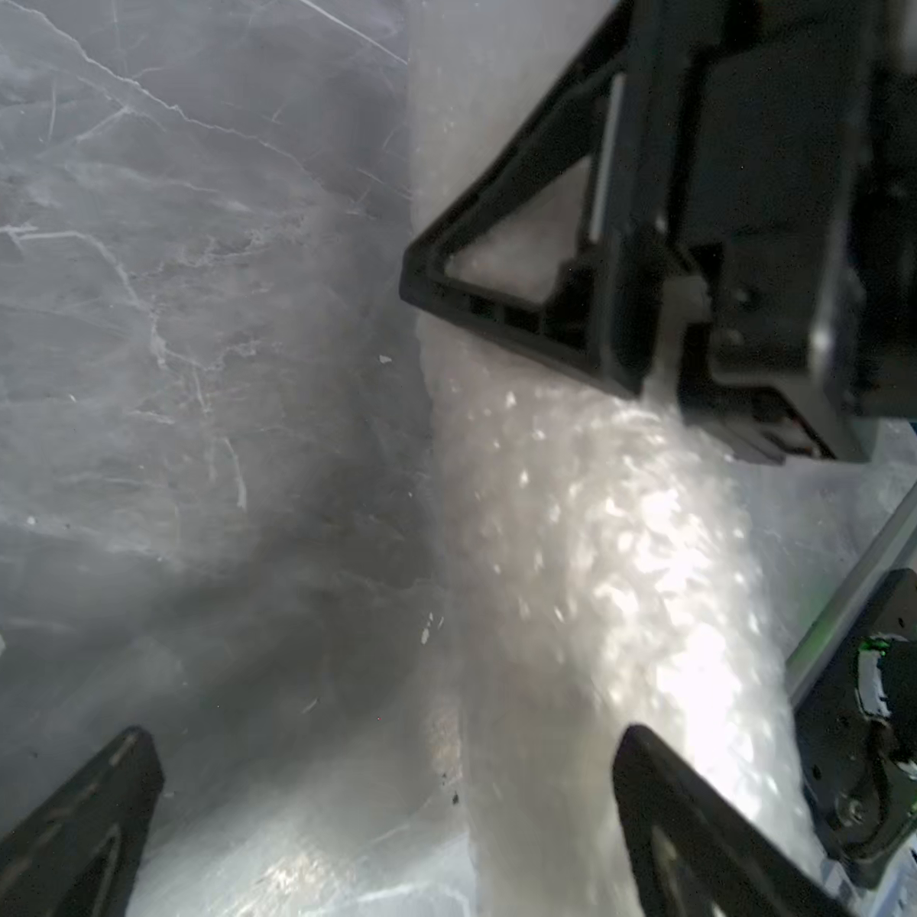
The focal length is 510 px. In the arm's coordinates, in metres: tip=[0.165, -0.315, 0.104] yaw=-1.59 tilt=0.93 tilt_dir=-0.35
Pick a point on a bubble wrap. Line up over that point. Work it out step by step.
Bubble wrap: pixel (646, 562)
Spot straight below the gripper: (287, 722)
Error right in the picture ~ 0.051 m
Error up in the picture ~ 0.033 m
Picture right, in the arm's axes = (cos(yaw), sin(yaw)) = (cos(-1.59), sin(-1.59)) = (-0.019, -1.000)
Picture up, in the arm's axes = (-sin(yaw), cos(yaw)) = (1.000, -0.019)
Move = error right * picture right + error up * picture up = 0.051 * (-0.019, -1.000) + 0.033 * (1.000, -0.019) = (0.032, -0.052) m
Goal = tip + move = (0.165, -0.315) + (0.032, -0.052) = (0.197, -0.367) m
Distance to move = sqrt(0.032**2 + (-0.052)**2) = 0.061 m
Already lined up (within 0.02 m)? 0.061 >= 0.02, so no
